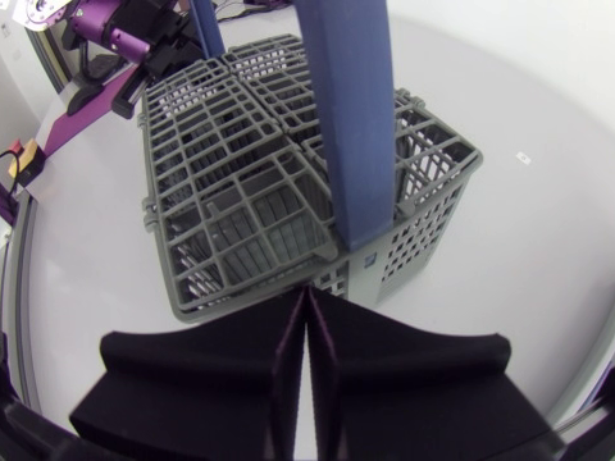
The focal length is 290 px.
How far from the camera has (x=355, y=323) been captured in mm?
66

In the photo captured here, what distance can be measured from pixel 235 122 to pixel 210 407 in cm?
14.2

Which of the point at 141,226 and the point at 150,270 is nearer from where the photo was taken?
the point at 150,270

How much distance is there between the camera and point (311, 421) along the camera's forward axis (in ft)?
0.540

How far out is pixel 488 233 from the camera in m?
0.224

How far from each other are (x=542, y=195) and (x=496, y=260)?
114 mm

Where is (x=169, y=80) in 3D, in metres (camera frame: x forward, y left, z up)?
(0.194, 0.112, 0.121)

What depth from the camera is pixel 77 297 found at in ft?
0.777

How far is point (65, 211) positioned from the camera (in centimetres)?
31.7

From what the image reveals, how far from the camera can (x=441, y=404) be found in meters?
0.035

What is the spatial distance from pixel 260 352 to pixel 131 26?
10.56 inches

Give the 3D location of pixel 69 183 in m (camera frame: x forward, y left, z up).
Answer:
(0.353, 0.387, 0.070)

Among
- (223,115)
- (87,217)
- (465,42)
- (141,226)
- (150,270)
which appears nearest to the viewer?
(223,115)

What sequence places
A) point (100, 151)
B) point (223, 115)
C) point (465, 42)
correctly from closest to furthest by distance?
1. point (223, 115)
2. point (100, 151)
3. point (465, 42)

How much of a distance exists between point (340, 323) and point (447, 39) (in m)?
0.662

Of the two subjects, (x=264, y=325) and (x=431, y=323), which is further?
(x=431, y=323)

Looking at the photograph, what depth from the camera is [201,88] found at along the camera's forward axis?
186mm

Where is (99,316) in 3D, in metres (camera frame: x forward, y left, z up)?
(0.223, 0.203, -0.087)

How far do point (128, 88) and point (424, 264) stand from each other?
0.279 m

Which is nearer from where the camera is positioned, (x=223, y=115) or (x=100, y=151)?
(x=223, y=115)

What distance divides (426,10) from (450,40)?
114 mm

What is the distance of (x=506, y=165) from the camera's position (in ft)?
0.863

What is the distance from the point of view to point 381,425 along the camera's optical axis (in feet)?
0.107
